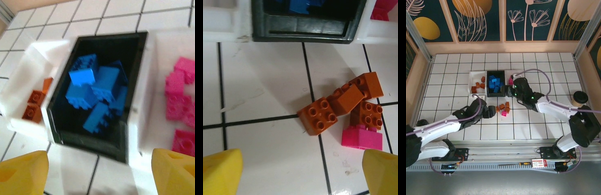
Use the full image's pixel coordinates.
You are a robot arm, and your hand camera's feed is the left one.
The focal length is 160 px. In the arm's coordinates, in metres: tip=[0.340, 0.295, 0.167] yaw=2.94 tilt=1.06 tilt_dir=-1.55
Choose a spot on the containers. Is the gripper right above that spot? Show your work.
Containers: at (91, 146)
Where the gripper would land: (141, 180)
Error right in the image ≈ -0.056 m
Error up in the image ≈ 0.043 m
Image right, in the arm's axes = (cos(yaw), sin(yaw)) = (cos(2.94), sin(2.94)) = (-0.980, 0.200)
Image up, in the arm's axes = (-sin(yaw), cos(yaw)) = (-0.200, -0.980)
Move = error right · image right + error up · image up = -0.056 · (-0.980, 0.200) + 0.043 · (-0.200, -0.980) = (0.046, -0.053) m
Target = tip + move = (0.340, 0.295) + (0.046, -0.053) = (0.386, 0.242) m
Distance to move = √(0.046² + (-0.053)²) = 0.070 m
Lined up (within 0.02 m)? 0.070 ≥ 0.02, so no
